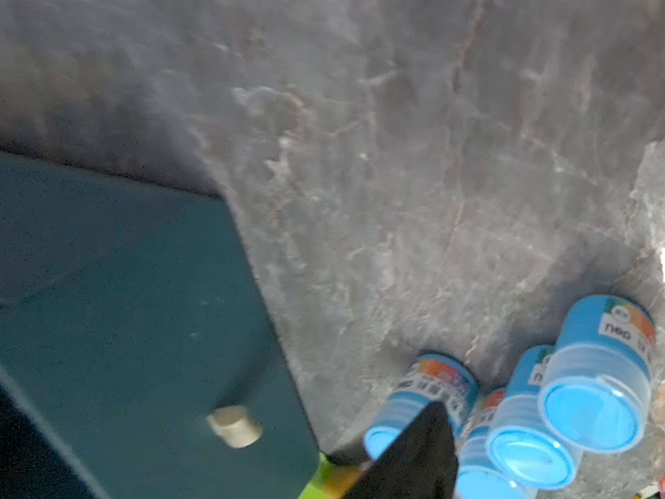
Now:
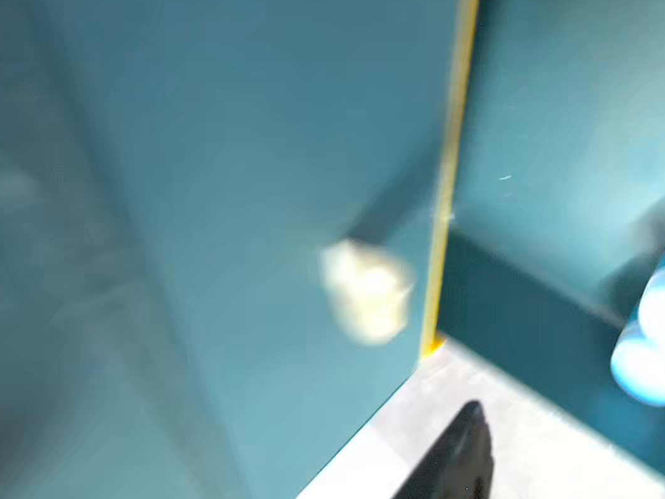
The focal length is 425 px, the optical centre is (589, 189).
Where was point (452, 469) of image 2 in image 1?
on the gripper
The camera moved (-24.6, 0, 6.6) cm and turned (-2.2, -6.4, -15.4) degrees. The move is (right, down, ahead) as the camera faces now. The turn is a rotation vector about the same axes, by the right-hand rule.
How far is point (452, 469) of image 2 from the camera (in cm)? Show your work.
In image 1: it moves with the camera, so can't triangulate
Depth ~ 7.5 cm
